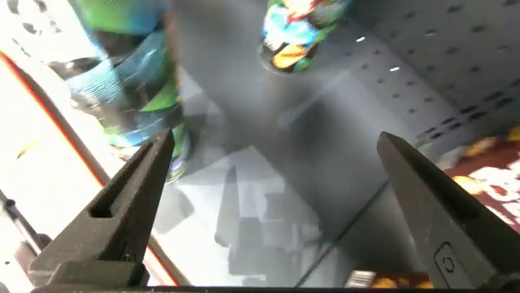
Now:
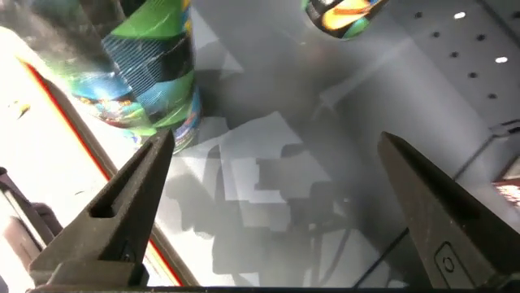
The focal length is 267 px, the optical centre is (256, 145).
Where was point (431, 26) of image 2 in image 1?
[359, 61]
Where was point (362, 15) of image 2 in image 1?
[303, 56]
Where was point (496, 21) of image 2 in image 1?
[401, 56]
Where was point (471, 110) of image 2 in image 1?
[401, 122]
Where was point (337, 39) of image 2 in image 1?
[288, 75]
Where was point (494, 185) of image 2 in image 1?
hidden
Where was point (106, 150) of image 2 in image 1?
hidden
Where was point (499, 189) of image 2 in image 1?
hidden
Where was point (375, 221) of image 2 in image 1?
[327, 215]
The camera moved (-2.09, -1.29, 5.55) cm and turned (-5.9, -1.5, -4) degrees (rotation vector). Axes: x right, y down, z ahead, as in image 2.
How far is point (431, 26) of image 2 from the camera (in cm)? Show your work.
Match in image 1: (359, 61)
Lens distortion: small
Corrected for the turn = (359, 61) rotated by (5.9, 1.5, 4) degrees = (378, 37)
Disparity in x = 378 - 431 = -53 px
Pixels from centre = 378 - 256 = 122 px
Depth = (focal length * move right - pixels from centre * move ahead) / disparity = (267 * (-2.09) - 122 * 5.55) / (-53) = (-558.03 - 677.1) / (-53) = -1235.13 / (-53) = 23.3 cm
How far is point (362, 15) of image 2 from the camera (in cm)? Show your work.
Match in image 1: (303, 56)
Lens distortion: small
Corrected for the turn = (303, 56) rotated by (5.9, 1.5, 4) degrees = (320, 28)
Disparity in x = 320 - 362 = -42 px
Pixels from centre = 320 - 256 = 64 px
Depth = (focal length * move right - pixels from centre * move ahead) / disparity = (267 * (-2.09) - 64 * 5.55) / (-42) = (-558.03 - 355.2) / (-42) = -913.23 / (-42) = 21.7 cm
